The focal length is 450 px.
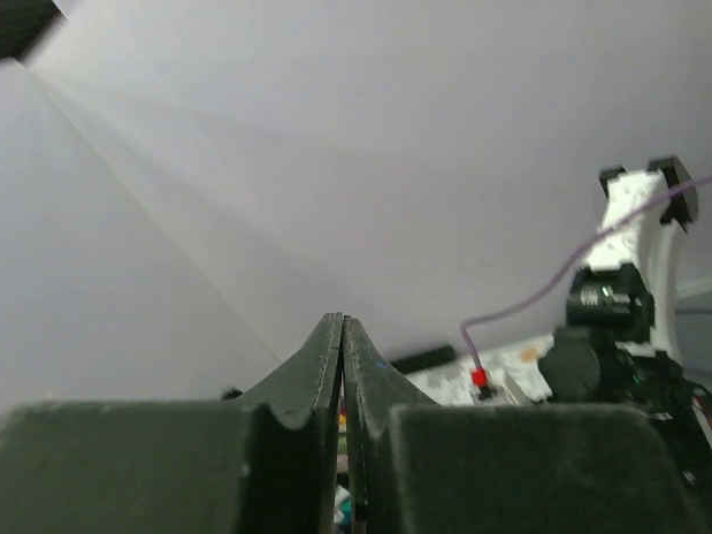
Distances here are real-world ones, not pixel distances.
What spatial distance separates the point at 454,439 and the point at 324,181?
0.844m

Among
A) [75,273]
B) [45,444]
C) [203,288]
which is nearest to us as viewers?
[45,444]

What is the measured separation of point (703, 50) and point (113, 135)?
3.284 ft

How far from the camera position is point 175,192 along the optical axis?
944 millimetres

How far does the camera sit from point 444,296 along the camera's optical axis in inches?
37.42

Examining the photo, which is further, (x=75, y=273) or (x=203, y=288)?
(x=203, y=288)

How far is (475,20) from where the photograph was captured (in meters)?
0.654

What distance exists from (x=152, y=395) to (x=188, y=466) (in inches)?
36.75

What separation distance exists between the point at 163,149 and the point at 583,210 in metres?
0.795

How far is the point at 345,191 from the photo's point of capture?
0.858m

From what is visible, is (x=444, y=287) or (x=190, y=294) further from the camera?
(x=190, y=294)

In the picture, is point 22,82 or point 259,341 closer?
point 22,82

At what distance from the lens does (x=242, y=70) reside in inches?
30.22

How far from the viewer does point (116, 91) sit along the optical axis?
83.8cm

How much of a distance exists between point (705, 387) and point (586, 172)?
36.5 centimetres

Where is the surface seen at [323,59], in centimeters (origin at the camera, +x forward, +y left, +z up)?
(72.8, 5.2, 33.6)

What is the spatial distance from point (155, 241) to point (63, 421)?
103.7cm

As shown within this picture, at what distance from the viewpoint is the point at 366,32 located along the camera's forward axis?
694mm

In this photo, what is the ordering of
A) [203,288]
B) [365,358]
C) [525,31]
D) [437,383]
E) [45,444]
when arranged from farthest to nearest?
[203,288]
[437,383]
[525,31]
[365,358]
[45,444]

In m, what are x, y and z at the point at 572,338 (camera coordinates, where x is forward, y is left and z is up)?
(0.445, -0.213, -0.071)

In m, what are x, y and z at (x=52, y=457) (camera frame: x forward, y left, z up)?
(0.031, 0.021, -0.013)

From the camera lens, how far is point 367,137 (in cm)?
78.9

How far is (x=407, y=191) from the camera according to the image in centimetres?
83.1
